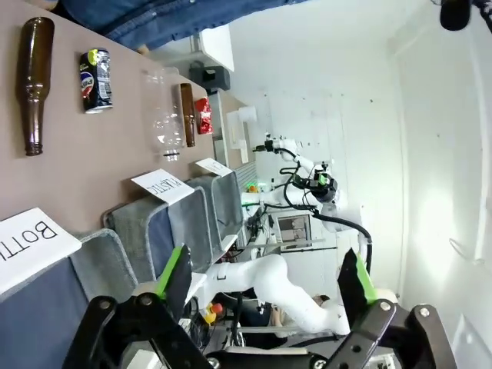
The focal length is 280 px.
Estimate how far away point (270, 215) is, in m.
2.384
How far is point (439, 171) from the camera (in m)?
2.011
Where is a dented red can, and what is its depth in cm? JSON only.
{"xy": [204, 115], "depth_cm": 92.9}
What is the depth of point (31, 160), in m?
0.295
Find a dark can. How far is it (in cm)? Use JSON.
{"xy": [95, 69], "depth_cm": 37.5}
